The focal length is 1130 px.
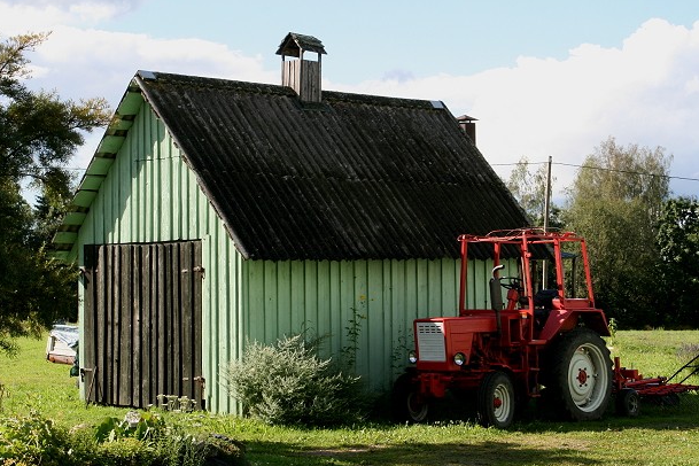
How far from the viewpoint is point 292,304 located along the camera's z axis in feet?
56.3

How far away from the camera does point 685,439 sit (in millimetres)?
14482

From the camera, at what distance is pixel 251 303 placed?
1671cm

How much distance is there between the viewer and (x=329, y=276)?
57.9 ft

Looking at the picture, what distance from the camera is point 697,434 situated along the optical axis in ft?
49.0

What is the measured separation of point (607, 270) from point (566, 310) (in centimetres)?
4076

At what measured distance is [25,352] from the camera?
34.4 m

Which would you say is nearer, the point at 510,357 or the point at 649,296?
the point at 510,357

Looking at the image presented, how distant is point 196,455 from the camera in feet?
30.6

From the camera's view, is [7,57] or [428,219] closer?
[7,57]

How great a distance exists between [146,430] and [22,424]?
112 centimetres

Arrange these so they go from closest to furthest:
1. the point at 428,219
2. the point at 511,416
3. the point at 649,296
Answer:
the point at 511,416, the point at 428,219, the point at 649,296

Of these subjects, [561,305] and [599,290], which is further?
[599,290]

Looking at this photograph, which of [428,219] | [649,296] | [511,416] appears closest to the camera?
[511,416]

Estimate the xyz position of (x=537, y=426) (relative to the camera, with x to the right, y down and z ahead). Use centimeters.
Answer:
(265, 272, 1582)

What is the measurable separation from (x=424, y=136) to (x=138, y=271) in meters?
6.31

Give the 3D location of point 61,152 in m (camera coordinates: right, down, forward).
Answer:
(-4.07, -1.14, 15.99)

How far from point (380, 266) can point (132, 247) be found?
4218 mm

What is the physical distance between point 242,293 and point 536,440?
16.0ft

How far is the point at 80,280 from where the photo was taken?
2010cm

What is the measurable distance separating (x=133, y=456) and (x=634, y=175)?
196 feet

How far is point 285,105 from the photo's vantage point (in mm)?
20209

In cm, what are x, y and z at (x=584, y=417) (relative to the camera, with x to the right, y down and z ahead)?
(343, 269, 1641)
